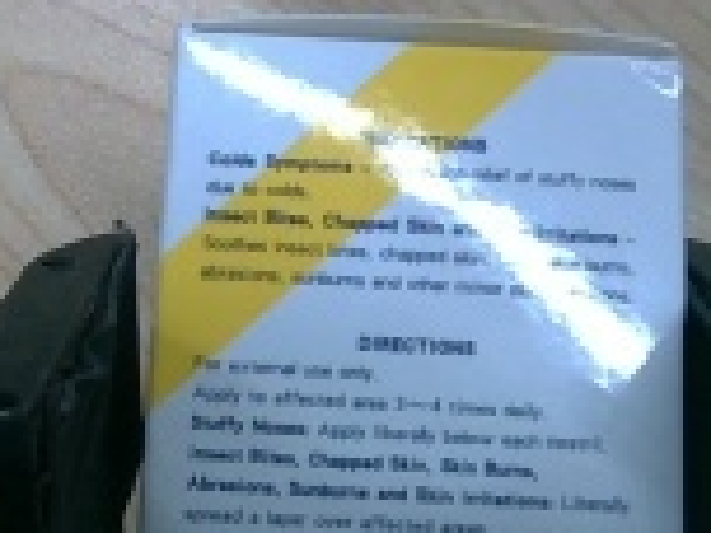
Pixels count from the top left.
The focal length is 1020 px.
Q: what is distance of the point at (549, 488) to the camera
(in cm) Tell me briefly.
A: Maybe 8.3 cm.
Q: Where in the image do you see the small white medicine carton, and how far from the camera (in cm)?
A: (409, 404), 8.4 cm
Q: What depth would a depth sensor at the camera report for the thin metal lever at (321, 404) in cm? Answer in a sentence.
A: This photo doesn't show any thin metal lever.
